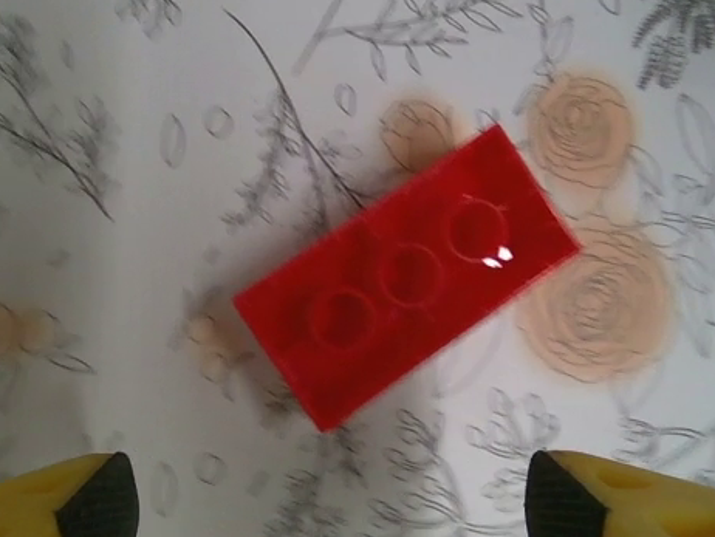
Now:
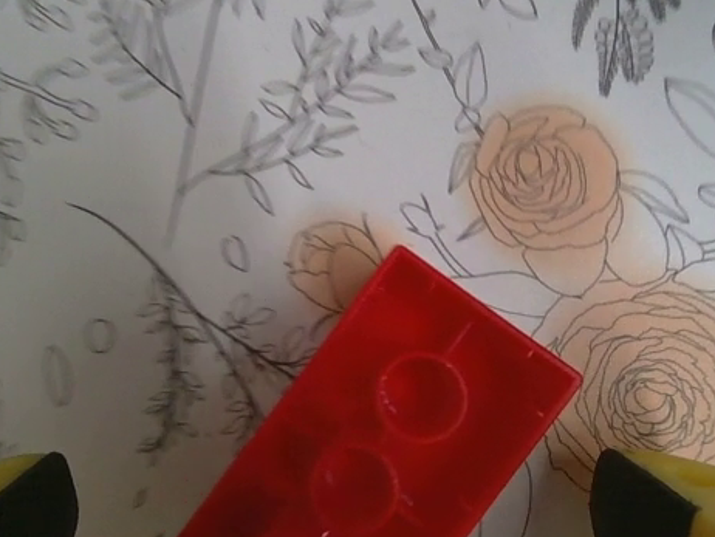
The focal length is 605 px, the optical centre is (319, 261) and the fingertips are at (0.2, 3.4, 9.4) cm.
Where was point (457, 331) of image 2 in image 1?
[512, 196]
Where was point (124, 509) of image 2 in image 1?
[200, 261]
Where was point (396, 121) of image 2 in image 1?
[496, 49]
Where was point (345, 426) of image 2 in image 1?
[415, 233]
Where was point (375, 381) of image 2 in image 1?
[446, 210]
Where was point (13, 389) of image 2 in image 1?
[131, 138]
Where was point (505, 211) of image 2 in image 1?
[546, 142]
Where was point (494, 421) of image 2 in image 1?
[517, 260]
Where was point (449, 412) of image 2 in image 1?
[487, 247]
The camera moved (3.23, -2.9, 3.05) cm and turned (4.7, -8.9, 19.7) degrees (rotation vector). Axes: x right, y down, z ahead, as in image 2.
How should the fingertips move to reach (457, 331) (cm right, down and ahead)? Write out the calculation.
In image 1: (512, 196)
Lens distortion: small
Corrected for the turn = (512, 196) rotated by (-4.7, 8.9, -19.7) degrees = (590, 162)
Parallax in y = 162 - 331 = -169 px
Pixels from centre = 162 - 261 = -99 px
Depth = (focal length * move down - pixels from centre * move ahead) / parallax = (605 * (-2.9) - (-99) * 3.05) / (-169) = (-1754.5 - (-301.95)) / (-169) = -1452.55 / (-169) = 8.6 cm
Right of the camera = (x - centre x) * depth / focal length = (457 - 319) * 8.6 / 605 = 2.0 cm
Down from the camera = (y - centre y) * depth / focal length = (331 - 261) * 8.6 / 605 = 1.0 cm
From the fingertips = (right, down, depth) - fingertips = (2.0, 1.0, 8.6) - (0.2, 3.4, 9.4) = (1.8, -2.4, -0.8) cm
Between the fingers? no
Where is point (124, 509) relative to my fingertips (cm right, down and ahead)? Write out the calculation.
In image 1: (200, 261)
Lens distortion: small
Corrected for the turn = (200, 261) rotated by (-4.7, 8.9, -19.7) degrees = (309, 333)
Parallax in x = 309 - 124 = 185 px
Pixels from centre = 309 - 319 = -10 px
Depth = (focal length * move right - pixels from centre * move ahead) / parallax = (605 * 3.23 - (-10) * 3.05) / 185 = (1954.15 - (-30.5)) / 185 = 1984.65 / 185 = 10.7 cm
Right of the camera = (x - centre x) * depth / focal length = (124 - 319) * 10.7 / 605 = -3.4 cm
Down from the camera = (y - centre y) * depth / focal length = (509 - 261) * 10.7 / 605 = 4.4 cm
From the fingertips = (right, down, depth) - fingertips = (-3.4, 4.4, 10.7) - (0.2, 3.4, 9.4) = (-3.6, 1.0, 1.3) cm
Between the fingers? maybe
